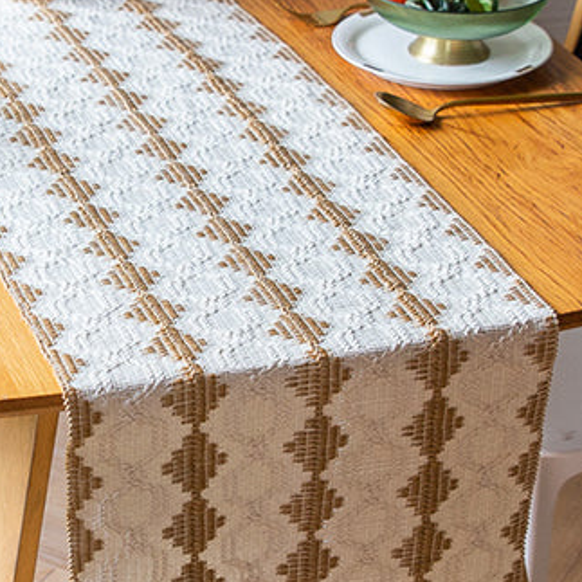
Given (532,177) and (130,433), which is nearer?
(130,433)

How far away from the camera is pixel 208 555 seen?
3.61 feet

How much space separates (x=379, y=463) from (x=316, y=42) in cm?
46

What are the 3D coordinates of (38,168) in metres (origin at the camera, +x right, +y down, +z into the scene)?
(-0.18, -0.09, 1.19)

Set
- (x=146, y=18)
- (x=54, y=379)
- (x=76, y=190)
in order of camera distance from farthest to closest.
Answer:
(x=146, y=18)
(x=76, y=190)
(x=54, y=379)

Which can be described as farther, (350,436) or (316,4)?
(316,4)

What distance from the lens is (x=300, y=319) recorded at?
40.9 inches

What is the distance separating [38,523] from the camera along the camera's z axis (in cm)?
119

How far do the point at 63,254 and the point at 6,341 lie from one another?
0.11m

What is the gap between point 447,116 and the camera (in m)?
1.31

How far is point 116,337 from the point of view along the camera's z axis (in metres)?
1.01

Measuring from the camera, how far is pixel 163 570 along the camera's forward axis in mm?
1091

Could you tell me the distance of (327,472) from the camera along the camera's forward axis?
1.09 meters

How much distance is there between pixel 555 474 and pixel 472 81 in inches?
13.9

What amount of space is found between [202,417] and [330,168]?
0.90 feet

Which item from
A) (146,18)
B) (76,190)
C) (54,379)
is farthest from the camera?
(146,18)

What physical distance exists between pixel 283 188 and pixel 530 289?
20cm

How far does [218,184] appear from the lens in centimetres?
118

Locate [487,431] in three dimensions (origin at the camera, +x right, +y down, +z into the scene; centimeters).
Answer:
(13, 9, 111)

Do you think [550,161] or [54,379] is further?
[550,161]

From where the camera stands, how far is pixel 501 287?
108 cm

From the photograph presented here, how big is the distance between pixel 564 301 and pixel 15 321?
0.35 m

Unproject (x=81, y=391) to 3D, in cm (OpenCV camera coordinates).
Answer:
(-12, 6, 96)
